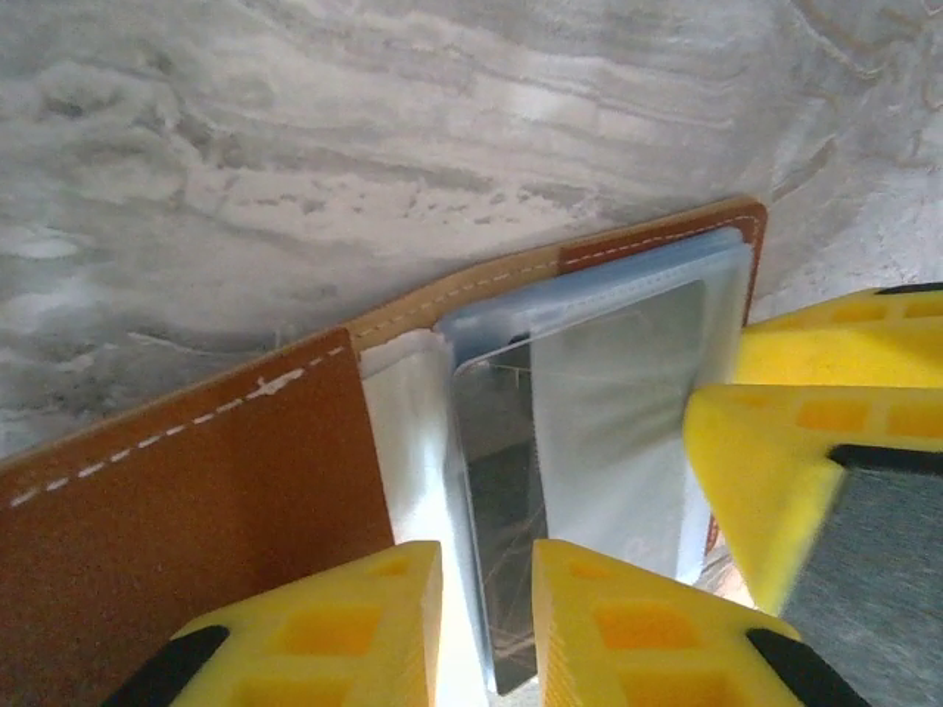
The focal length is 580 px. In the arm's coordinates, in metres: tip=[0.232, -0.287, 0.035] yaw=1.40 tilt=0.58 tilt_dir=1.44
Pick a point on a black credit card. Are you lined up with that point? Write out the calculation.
Black credit card: at (501, 486)
Where the gripper would land: (460, 541)
Gap right in the picture ≈ 0.009 m
Gap up in the picture ≈ 0.009 m
Picture right, in the arm's axes = (cos(yaw), sin(yaw)) = (cos(1.40), sin(1.40)) = (0.170, 0.985)
Picture up, in the arm's axes = (-sin(yaw), cos(yaw)) = (-0.985, 0.170)
Move = gap right × picture right + gap up × picture up = 0.009 × (0.170, 0.985) + 0.009 × (-0.985, 0.170) = (-0.007, 0.010) m
New position = tip + move = (0.232, -0.287) + (-0.007, 0.010) = (0.225, -0.277) m
Length of the move = √((-0.007)² + 0.010²) = 0.012 m
Lined up (within 0.02 m)? 0.012 < 0.02, so yes
